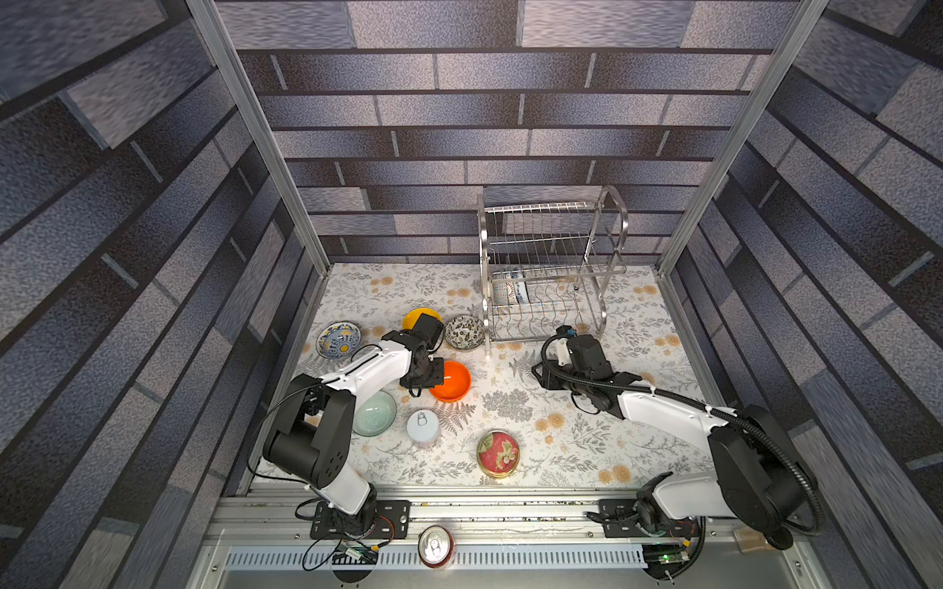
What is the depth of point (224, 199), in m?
0.781
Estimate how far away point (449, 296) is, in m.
1.159
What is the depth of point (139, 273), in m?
0.580
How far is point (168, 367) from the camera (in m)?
0.641
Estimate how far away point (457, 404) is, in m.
0.920
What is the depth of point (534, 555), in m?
0.721
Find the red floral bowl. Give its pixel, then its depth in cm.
(498, 453), 80.8 cm
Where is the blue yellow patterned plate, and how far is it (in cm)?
(339, 341), 102.7 cm
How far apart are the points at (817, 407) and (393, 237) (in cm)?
114.5
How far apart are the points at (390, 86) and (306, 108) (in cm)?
21.6
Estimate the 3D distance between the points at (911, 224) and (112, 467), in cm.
128.0
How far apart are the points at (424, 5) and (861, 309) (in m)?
0.997
